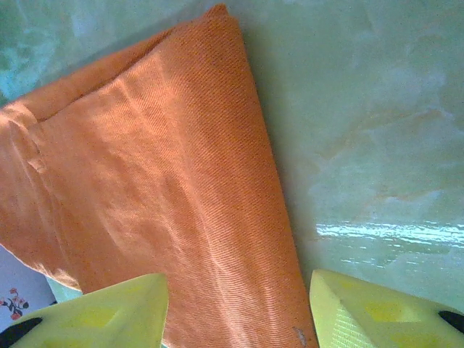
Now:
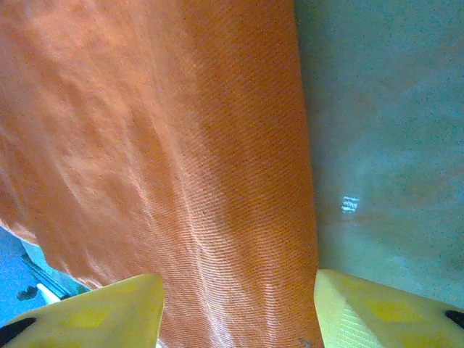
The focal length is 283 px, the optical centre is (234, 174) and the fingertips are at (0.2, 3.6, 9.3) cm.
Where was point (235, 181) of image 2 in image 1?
[238, 219]
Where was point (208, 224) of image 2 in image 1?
[223, 249]
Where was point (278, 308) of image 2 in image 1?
[275, 304]
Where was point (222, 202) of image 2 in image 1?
[231, 233]
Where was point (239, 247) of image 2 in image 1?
[244, 262]
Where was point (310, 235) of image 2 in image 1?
[290, 249]
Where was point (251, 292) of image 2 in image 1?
[256, 295]
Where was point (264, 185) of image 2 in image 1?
[256, 220]
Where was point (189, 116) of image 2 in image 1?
[207, 181]
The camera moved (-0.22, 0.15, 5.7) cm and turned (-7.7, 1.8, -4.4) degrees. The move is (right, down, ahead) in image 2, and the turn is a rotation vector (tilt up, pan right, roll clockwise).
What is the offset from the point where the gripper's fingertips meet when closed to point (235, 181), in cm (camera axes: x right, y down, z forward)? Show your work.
In image 1: (238, 219)
Lens distortion: small
Without the rotation = (238, 219) rotated by (7.7, -1.8, 4.4) degrees = (227, 180)
Parallax in x = 227 - 235 = -8 px, too small to triangulate
Depth by eye ≈ 9.4 cm
Right of the camera = (x - centre x) × depth / focal length = (235 - 234) × 9.4 / 283 = 0.0 cm
Down from the camera = (y - centre y) × depth / focal length = (181 - 174) × 9.4 / 283 = 0.2 cm
Offset = (right, down, depth) - fingertips = (0.0, 0.2, 9.4) - (0.2, 3.6, 9.3) = (-0.2, -3.4, 0.1) cm
Between the fingers? no
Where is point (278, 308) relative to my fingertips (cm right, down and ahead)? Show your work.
In image 1: (275, 304)
Lens distortion: small
Without the rotation = (275, 304) rotated by (7.7, -1.8, 4.4) degrees = (256, 262)
Parallax in y = 262 - 308 = -46 px
Pixels from centre = 262 - 174 = 88 px
Depth = (focal length × move down - pixels from centre × move ahead) / parallax = (283 × 0.15 - 88 × 5.7) / (-46) = (42.45 - 501.6) / (-46) = -459.15 / (-46) = 10.0 cm
Right of the camera = (x - centre x) × depth / focal length = (278 - 234) × 10.0 / 283 = 1.6 cm
Down from the camera = (y - centre y) × depth / focal length = (308 - 174) × 10.0 / 283 = 4.7 cm
Offset = (right, down, depth) - fingertips = (1.6, 4.7, 10.0) - (0.2, 3.6, 9.3) = (1.4, 1.1, 0.7) cm
Between the fingers? maybe
